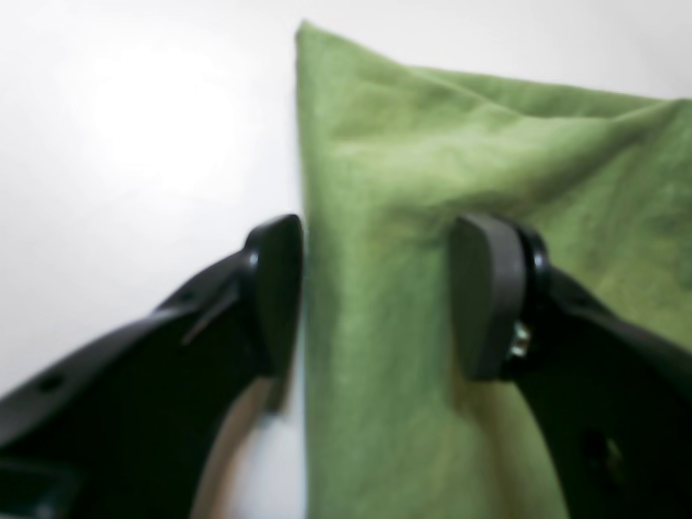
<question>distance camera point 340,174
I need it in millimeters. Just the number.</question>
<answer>119</answer>
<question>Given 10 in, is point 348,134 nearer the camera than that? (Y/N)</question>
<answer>Y</answer>
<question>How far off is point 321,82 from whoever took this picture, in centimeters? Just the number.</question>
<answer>12.6</answer>
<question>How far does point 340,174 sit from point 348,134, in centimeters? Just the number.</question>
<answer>1.7</answer>
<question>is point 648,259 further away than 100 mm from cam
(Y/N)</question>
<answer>Y</answer>
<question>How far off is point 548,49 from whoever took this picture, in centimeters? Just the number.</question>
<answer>19.2</answer>
